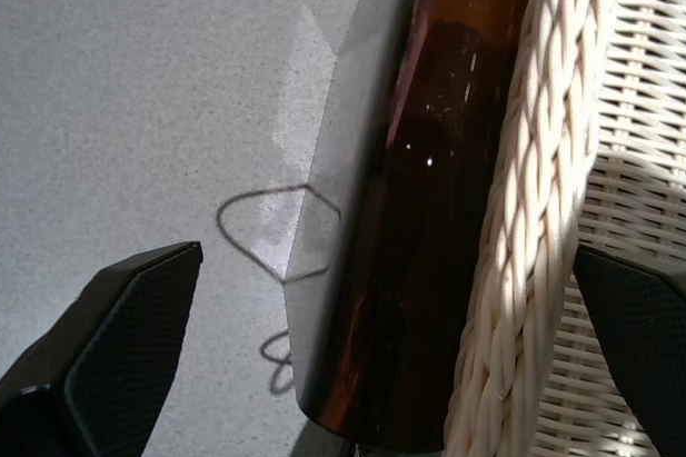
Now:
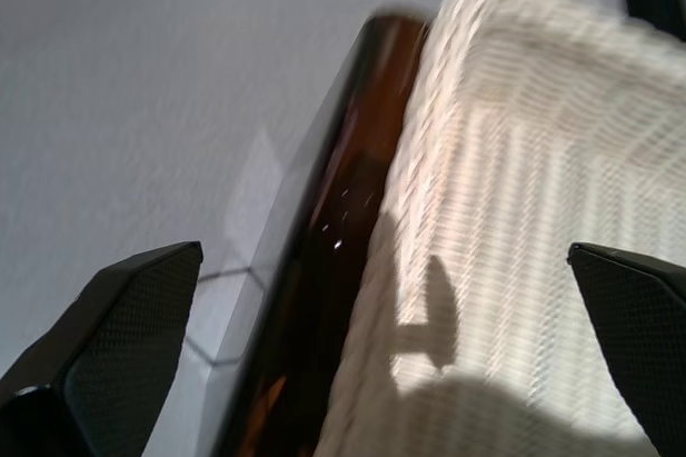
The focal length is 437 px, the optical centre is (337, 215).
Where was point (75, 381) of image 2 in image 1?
on the gripper
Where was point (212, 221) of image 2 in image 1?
[265, 119]
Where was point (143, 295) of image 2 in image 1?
on the gripper
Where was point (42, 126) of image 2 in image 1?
[71, 37]
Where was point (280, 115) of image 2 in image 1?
out of view
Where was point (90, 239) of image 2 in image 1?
[142, 153]
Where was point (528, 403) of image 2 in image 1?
out of view
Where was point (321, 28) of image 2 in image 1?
out of view
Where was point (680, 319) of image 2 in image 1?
on the gripper
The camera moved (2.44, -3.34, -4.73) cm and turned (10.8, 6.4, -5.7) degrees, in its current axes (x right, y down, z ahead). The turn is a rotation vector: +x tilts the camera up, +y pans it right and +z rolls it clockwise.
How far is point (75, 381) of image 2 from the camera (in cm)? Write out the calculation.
Same point in image 1: it moves with the camera, so can't triangulate
Depth by eye: about 6.3 cm
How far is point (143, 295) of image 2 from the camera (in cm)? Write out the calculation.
Same point in image 1: it moves with the camera, so can't triangulate
Depth by eye: about 8.5 cm
